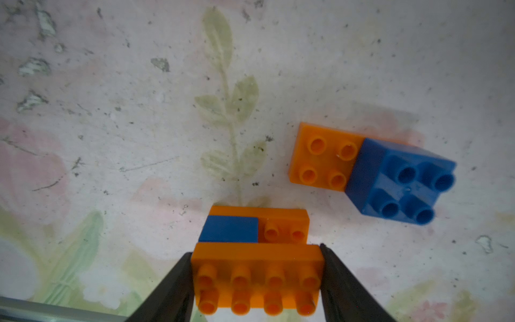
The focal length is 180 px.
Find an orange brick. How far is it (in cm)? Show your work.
Location: (269, 276)
Edges: (193, 278), (321, 279)
Span in the image = √((321 − 193)² + (279 − 278)²) = 128 px
Actual span ≈ 5.9 cm
Distance = focal length × actual span / span in the image = 180 × 5.9 / 128 = 8.3 cm
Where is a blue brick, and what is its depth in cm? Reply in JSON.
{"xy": [399, 179], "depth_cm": 7.7}
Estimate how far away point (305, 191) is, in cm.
11.6
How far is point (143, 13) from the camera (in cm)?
8.7
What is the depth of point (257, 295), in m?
0.089
